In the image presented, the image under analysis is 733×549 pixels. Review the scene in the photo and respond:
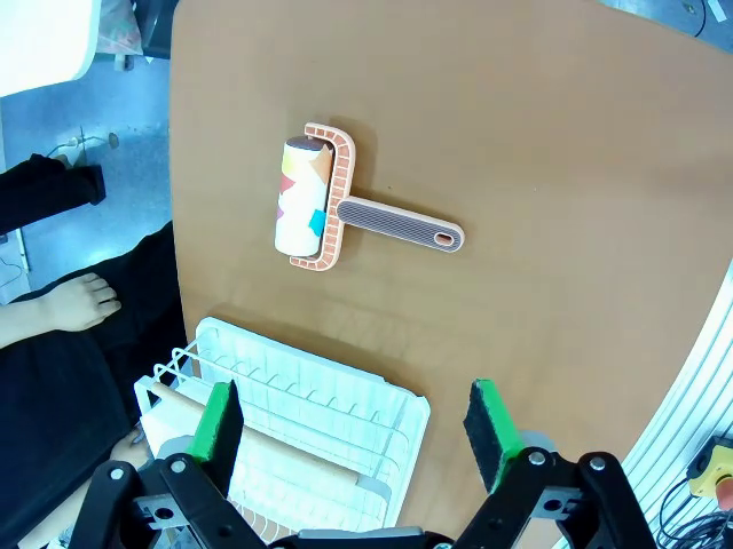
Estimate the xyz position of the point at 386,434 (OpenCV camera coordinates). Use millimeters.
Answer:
(24, 183, 481)

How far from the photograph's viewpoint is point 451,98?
313 mm

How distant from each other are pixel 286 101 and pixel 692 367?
567 millimetres

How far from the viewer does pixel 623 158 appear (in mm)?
280

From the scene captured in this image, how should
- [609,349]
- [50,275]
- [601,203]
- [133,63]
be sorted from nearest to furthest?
[601,203], [609,349], [133,63], [50,275]

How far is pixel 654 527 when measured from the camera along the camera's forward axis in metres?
0.530

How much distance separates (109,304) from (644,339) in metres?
0.845

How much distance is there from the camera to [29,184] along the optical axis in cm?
124.2

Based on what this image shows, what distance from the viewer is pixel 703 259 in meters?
0.282

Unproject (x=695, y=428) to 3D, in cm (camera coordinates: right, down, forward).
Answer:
(47.5, 21.0, 43.9)

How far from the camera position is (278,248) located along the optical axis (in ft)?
1.298

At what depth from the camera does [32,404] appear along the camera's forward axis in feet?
1.690

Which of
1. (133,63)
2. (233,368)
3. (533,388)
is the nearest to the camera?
(533,388)

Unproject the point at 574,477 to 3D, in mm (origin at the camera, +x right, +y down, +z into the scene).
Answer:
(55, 52, 93)

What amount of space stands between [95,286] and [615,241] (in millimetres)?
821

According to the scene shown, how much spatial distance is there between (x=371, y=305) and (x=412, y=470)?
0.739ft

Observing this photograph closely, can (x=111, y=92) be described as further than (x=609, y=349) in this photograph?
Yes

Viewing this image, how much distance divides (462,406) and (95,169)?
179.0cm

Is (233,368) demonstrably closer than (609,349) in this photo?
No

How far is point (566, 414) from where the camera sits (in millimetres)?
397

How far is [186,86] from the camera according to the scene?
38.9 centimetres

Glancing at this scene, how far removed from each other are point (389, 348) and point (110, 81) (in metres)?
1.628

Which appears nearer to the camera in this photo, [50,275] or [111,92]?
[111,92]
